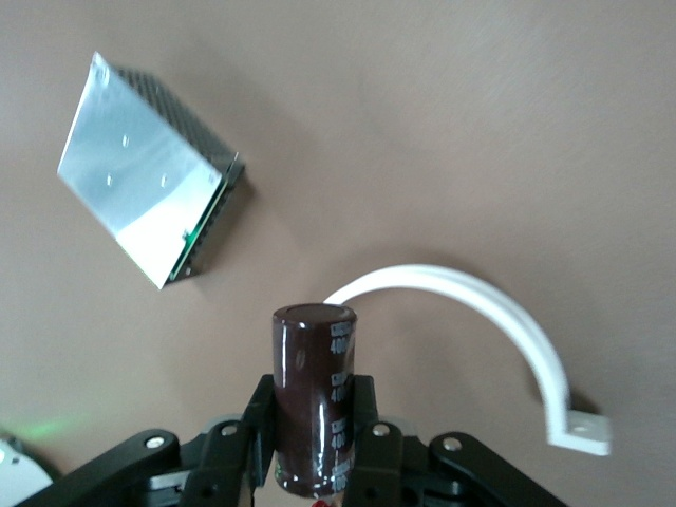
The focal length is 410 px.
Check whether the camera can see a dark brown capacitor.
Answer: yes
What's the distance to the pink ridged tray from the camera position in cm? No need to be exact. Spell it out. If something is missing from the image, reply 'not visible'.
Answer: not visible
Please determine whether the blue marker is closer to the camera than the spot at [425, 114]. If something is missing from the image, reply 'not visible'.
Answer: not visible
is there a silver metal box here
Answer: yes
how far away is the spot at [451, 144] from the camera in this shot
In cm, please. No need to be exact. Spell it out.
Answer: twenty-two centimetres
